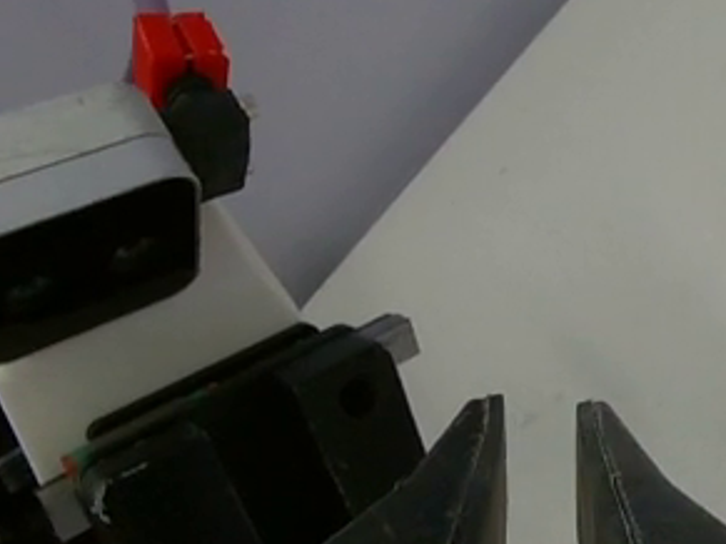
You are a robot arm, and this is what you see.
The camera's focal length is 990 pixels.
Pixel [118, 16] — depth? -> 67.6 cm
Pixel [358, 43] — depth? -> 72.7 cm
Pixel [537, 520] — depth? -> 51.3 cm
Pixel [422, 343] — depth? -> 65.6 cm
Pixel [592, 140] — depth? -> 61.4 cm
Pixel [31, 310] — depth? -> 18.1 cm
